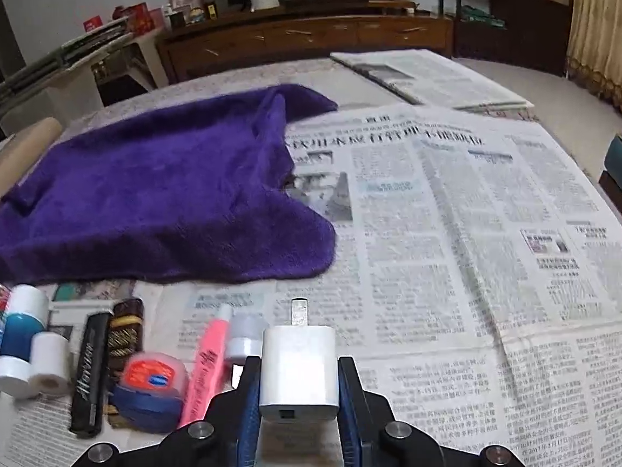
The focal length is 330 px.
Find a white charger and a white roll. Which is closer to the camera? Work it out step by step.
White charger: pixel (299, 356), depth ≈ 10.2 cm
White roll: pixel (50, 348), depth ≈ 15.7 cm
Depths: 10.2 < 15.7
Closer: white charger
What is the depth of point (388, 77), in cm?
36.9
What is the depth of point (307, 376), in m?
0.097
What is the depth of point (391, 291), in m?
0.181
